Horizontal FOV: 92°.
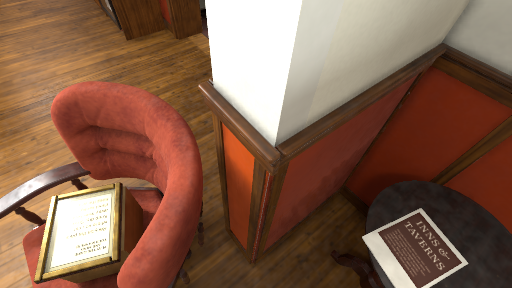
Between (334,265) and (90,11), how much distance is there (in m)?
4.00

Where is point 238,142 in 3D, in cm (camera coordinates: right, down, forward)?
(-5.2, -0.4, 74.1)

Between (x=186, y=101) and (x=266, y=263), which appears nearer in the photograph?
(x=266, y=263)

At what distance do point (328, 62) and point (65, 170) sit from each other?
1.25 meters

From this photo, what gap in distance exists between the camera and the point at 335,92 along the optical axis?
60.9 cm

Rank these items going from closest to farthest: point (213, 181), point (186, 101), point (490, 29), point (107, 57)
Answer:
point (490, 29) < point (213, 181) < point (186, 101) < point (107, 57)

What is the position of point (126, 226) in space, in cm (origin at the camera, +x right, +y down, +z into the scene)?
(-50.8, 32.3, 98.1)

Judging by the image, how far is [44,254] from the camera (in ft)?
2.84

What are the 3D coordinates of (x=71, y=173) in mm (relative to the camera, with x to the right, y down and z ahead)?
(-850, 136, 1153)

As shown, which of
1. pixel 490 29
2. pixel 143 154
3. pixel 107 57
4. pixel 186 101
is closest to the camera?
pixel 490 29

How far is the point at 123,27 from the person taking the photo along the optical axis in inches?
109.19

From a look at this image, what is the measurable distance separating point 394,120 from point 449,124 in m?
0.23

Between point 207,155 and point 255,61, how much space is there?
5.139ft

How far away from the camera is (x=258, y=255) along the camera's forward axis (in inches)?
54.27

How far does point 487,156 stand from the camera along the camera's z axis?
976 millimetres

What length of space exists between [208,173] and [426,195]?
1367 millimetres

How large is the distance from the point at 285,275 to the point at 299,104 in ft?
4.26

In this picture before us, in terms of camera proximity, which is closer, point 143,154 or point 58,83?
point 143,154

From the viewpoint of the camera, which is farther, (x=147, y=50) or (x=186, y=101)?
(x=147, y=50)

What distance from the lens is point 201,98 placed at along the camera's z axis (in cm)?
237.6

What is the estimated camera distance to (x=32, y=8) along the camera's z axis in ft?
10.56

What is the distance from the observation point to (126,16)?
272.1 centimetres

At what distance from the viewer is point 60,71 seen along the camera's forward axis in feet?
8.21
